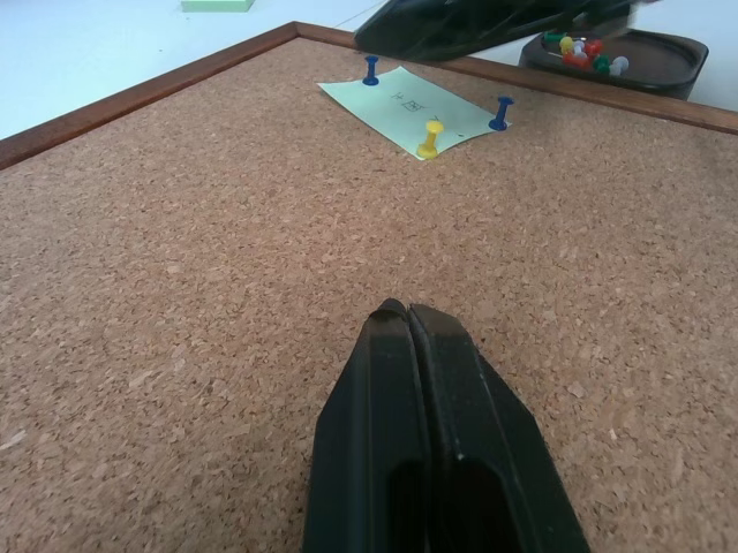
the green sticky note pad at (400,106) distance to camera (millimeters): 203
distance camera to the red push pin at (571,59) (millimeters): 245
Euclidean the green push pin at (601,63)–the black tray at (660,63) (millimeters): 34
